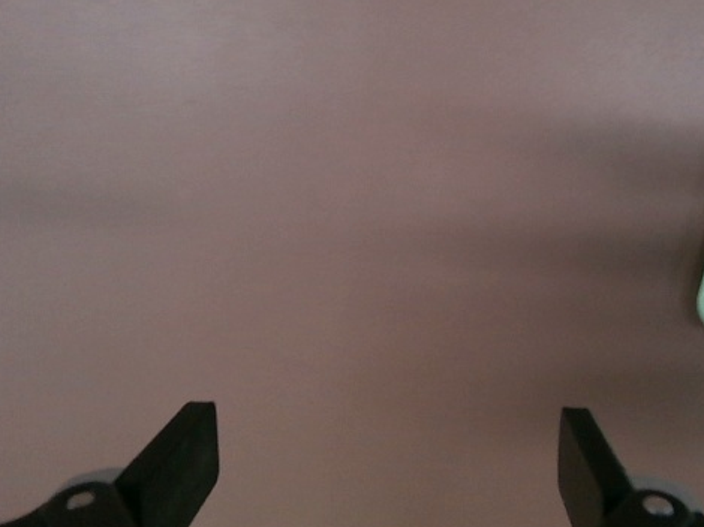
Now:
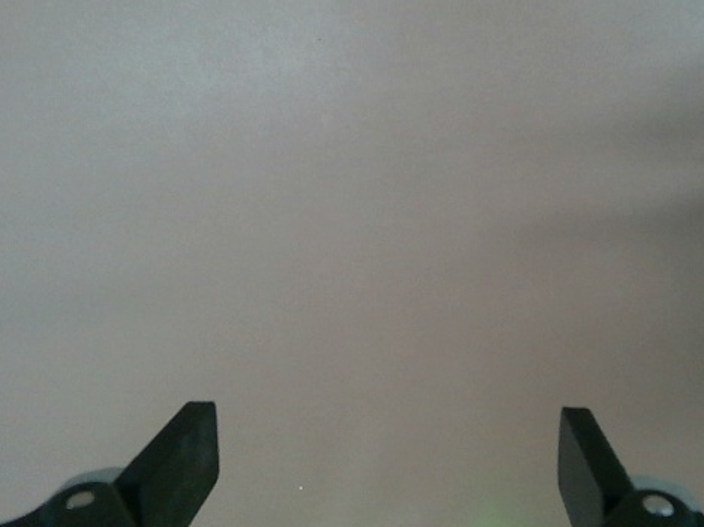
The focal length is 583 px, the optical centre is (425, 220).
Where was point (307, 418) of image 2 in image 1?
hidden
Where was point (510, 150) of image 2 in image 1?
[391, 267]
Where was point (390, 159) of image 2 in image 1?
[251, 251]
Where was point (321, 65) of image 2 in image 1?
[186, 127]
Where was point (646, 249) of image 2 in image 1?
[518, 396]
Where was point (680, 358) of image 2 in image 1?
[532, 511]
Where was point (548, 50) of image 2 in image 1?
[455, 168]
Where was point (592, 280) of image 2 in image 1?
[455, 419]
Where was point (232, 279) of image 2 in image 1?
[32, 351]
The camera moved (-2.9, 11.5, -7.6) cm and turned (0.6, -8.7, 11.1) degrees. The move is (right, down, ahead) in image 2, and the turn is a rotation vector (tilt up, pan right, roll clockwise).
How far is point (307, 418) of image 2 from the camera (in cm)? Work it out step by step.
Same point in image 1: hidden, so can't triangulate
Depth: about 66.5 cm
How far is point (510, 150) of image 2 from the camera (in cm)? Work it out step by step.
Same point in image 1: (391, 267)
Lens distortion: small
Without the rotation = (391, 267) rotated by (-0.6, 8.7, -11.1) degrees = (490, 270)
Parallax in y = 270 - 150 = 120 px
Pixels from centre = 270 - 220 = 50 px
Depth = (focal length * move down - pixels from centre * move ahead) / parallax = (583 * 11.5 - 50 * (-7.6)) / 120 = (6704.5 - (-380)) / 120 = 7084.5 / 120 = 59.0 cm
